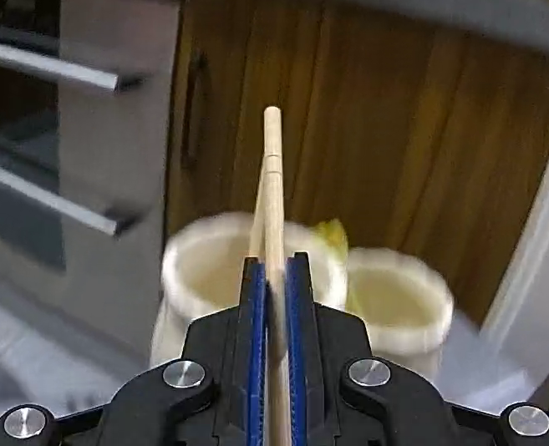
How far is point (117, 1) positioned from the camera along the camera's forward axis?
58.7cm

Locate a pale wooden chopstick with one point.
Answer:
(273, 180)

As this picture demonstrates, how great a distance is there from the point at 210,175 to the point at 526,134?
1.243 feet

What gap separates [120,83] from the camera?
59.2cm

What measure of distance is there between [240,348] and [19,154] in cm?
81.5

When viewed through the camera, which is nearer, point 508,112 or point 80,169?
point 508,112

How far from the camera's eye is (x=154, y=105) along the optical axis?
634mm

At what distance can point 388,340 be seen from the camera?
25.9cm

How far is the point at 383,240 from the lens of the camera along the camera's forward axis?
59.1 cm

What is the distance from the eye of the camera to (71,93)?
679mm

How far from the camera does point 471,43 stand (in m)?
0.457

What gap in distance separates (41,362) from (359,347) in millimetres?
1019

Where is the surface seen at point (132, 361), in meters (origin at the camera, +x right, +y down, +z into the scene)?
(-0.262, 0.263, 0.911)

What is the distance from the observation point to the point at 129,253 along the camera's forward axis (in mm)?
769

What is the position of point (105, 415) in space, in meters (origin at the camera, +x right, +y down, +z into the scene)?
(-0.026, 0.031, 0.074)

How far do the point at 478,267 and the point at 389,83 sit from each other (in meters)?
0.235

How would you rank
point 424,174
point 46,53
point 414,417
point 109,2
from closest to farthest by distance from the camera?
point 414,417 < point 424,174 < point 109,2 < point 46,53

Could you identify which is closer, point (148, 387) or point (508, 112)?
point (148, 387)
